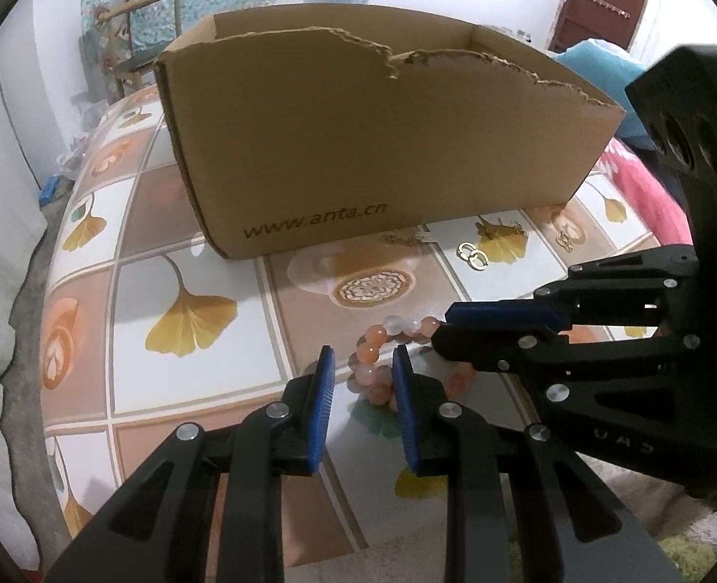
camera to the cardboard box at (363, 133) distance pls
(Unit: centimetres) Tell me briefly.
10.3 cm.
